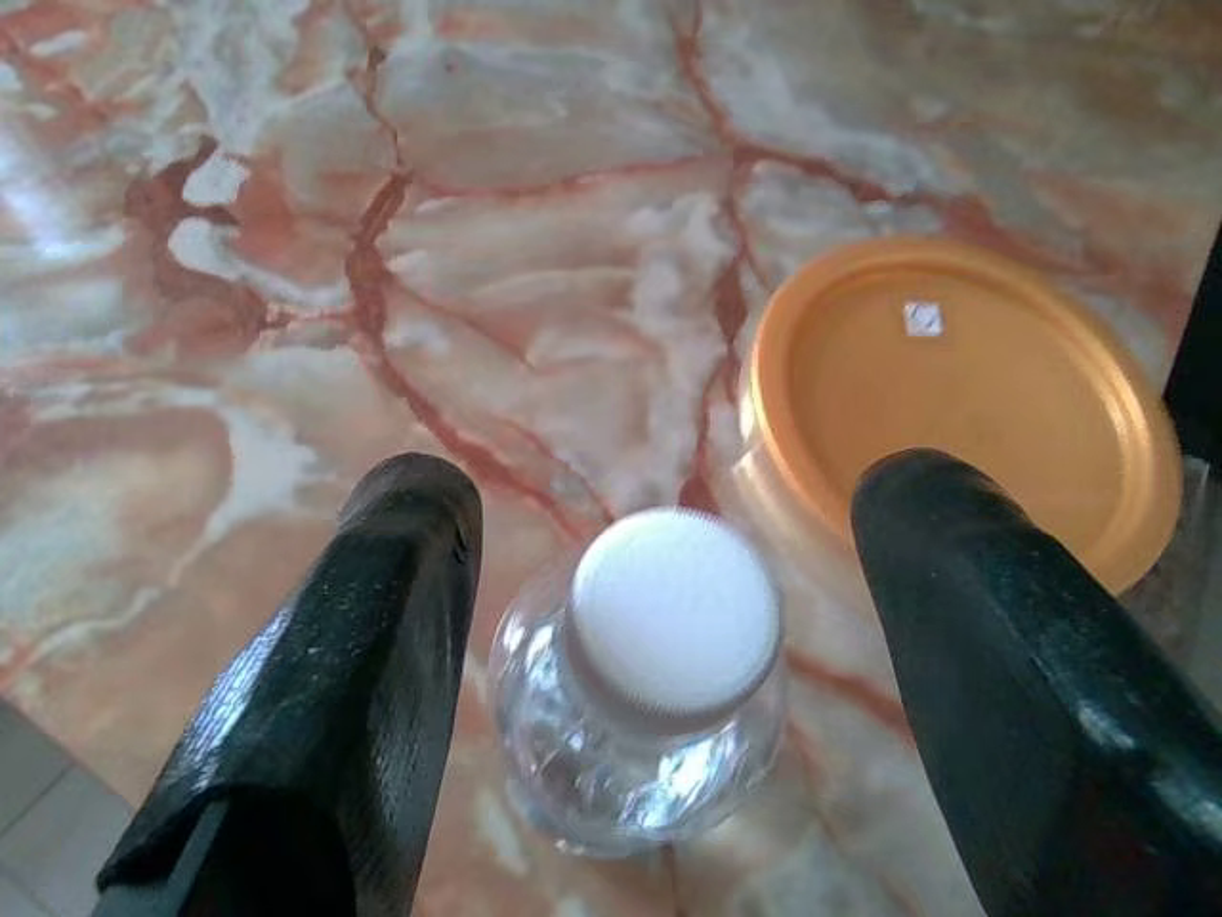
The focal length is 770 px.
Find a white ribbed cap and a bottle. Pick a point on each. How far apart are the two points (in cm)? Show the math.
White ribbed cap: at (676, 606), depth ≈ 10.4 cm
Bottle: at (634, 667), depth ≈ 10.3 cm
Difference in the image plane ≈ 1.0 cm
Depth difference = 10.4 - 10.3 = 0.1 cm
Total distance = √(difference in the image plane² + depth difference²) = √(1.0² + 0.1²) = 1.0 cm
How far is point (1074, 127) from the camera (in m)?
0.41
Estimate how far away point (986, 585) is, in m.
0.07
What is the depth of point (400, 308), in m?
0.29
